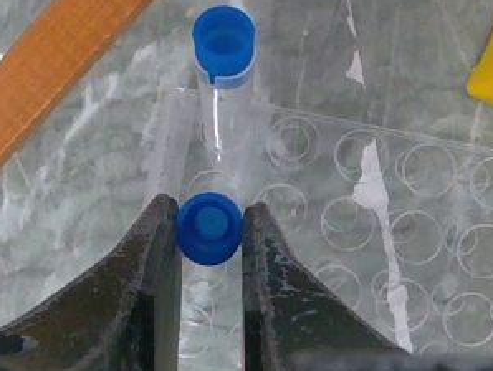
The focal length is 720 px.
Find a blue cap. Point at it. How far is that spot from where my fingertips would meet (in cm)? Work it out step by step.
Where the fingertips would meet: at (217, 214), depth ≈ 14.9 cm
Blue cap: at (210, 217), depth ≈ 13.2 cm
Forward = object depth − fingertip depth = 13.2 − 14.9 = -1.7 cm
Right of the fingertips ≈ 0.0 cm
Down from the fingertips ≈ -0.1 cm
Straight-line distance = √(forward² + right² + down²) = √((-1.7)² + 0.0² + (-0.1)²) = 1.7 cm
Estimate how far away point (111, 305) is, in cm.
9.0
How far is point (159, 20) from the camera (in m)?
0.231
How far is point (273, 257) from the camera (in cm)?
10.9
